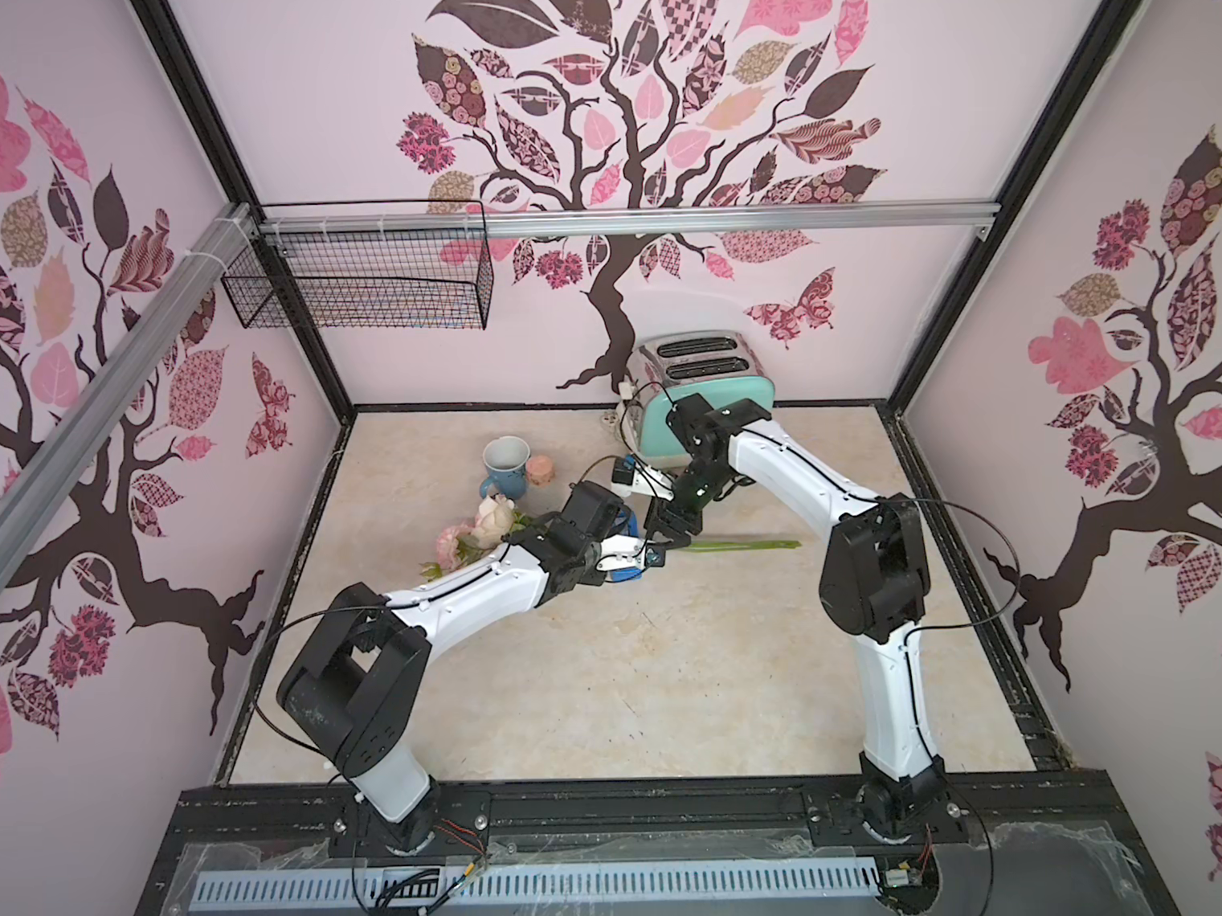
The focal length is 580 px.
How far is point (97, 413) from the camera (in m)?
0.621
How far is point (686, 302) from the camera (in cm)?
110.0
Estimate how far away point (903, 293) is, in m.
1.103
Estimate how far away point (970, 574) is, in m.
1.039
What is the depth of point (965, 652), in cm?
89.3
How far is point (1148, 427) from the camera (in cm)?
71.8
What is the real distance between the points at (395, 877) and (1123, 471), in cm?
106.6
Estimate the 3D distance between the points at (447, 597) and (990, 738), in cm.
79.8
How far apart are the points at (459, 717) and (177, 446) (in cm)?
54.0
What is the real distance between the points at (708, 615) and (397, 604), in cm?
57.8
